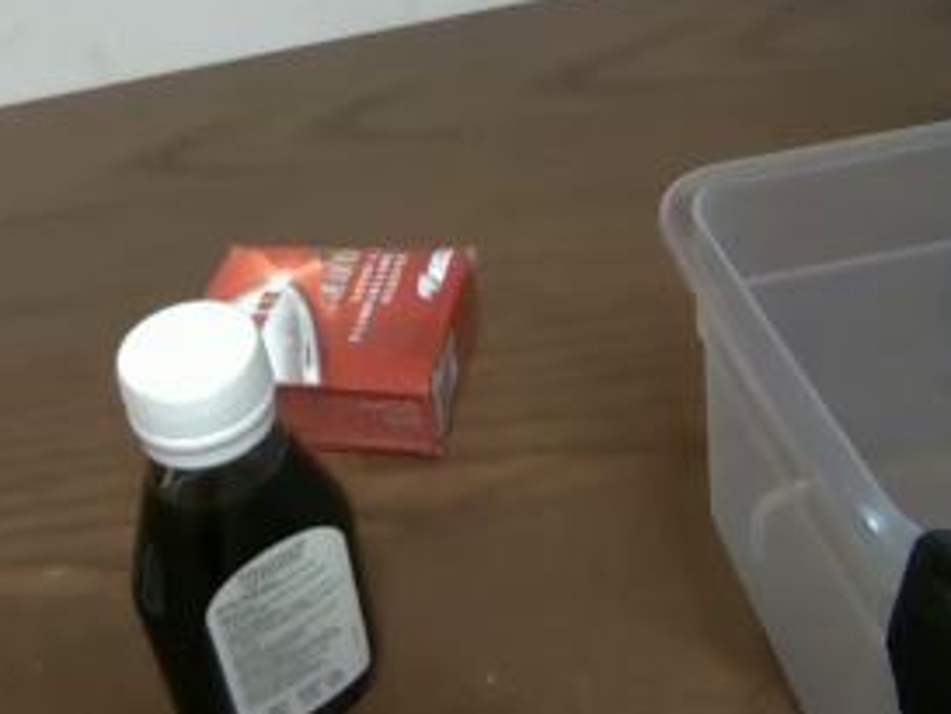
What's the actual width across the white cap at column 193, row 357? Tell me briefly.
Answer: 2.9 cm or so.
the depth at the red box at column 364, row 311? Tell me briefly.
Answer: 35.0 cm.
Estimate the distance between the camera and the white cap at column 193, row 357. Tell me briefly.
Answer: Approximately 22.1 cm.
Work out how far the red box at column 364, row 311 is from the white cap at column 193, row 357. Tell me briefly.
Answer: About 13.4 cm.
